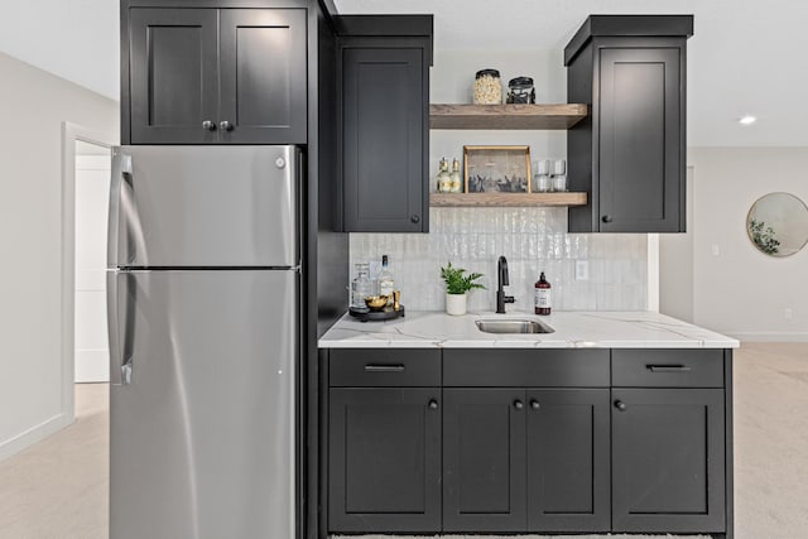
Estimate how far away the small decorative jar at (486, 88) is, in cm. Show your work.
Edge pixels: (487, 68), (487, 104)
Physical size ≈ 19.6 cm
Size in pixels = 104 - 68 = 36 px
Focal length ≈ 490 px
Distance from the camera = focal length · physical size / size in pixels = 490 · 19.6 / 36 = 266.8 cm
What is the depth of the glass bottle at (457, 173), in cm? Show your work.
Edge pixels: (456, 158), (457, 192)
Physical size ≈ 18.8 cm
Size in pixels = √((457 - 456)² + (192 - 158)²) = 34 px
Distance from the camera = focal length · physical size / size in pixels = 490 · 18.8 / 34 = 270.9 cm
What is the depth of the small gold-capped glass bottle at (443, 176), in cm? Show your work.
Edge pixels: (444, 156), (444, 192)
Physical size ≈ 19.3 cm
Size in pixels = 192 - 156 = 36 px
Distance from the camera = focal length · physical size / size in pixels = 490 · 19.3 / 36 = 262.7 cm
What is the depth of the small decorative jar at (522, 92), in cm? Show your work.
Edge pixels: (507, 91), (535, 91)
Physical size ≈ 15.2 cm
Size in pixels = 535 - 507 = 28 px
Distance from the camera = focal length · physical size / size in pixels = 490 · 15.2 / 28 = 266.0 cm
